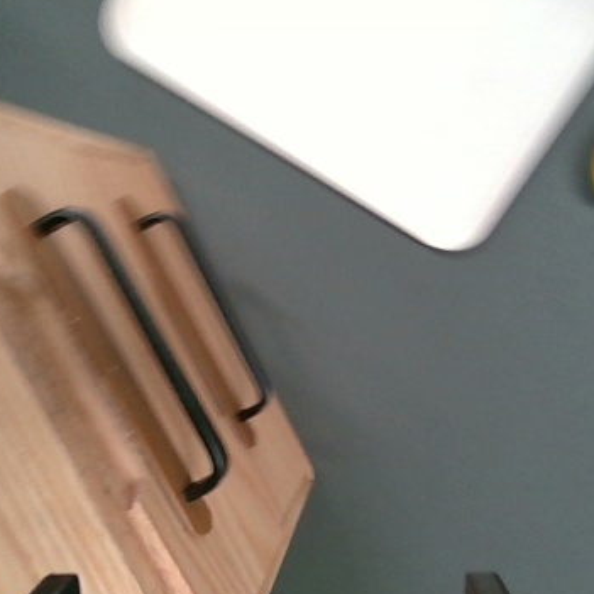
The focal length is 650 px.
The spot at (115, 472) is 309 millimeters above the work surface.
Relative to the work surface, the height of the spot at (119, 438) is 295 millimeters.
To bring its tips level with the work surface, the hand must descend 455 millimeters.
